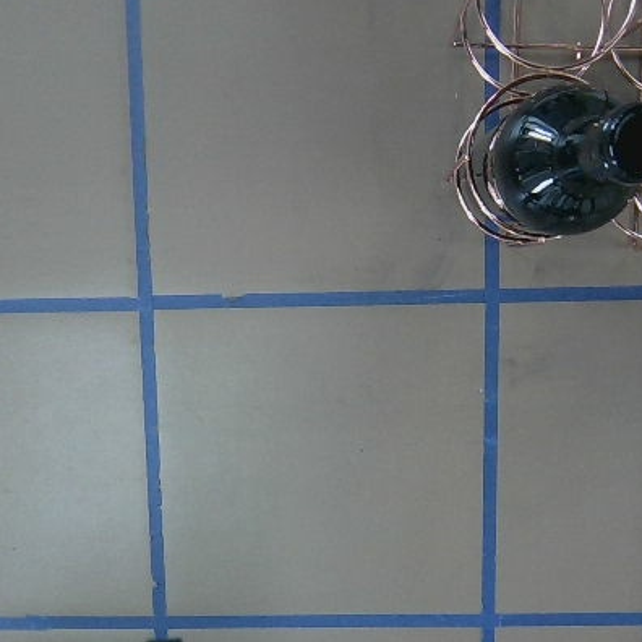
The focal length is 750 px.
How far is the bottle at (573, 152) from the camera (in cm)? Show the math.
True span ≈ 6.9 cm
Edge pixels: (528, 100), (622, 210)
Span in the image = √((622 - 528)² + (210 - 100)²) = 145 px
Distance from the camera = focal length × true span / span in the image = 750 × 6.9 / 145 = 35.7 cm
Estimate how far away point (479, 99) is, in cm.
51.4
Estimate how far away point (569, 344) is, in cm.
53.3
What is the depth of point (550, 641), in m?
0.56
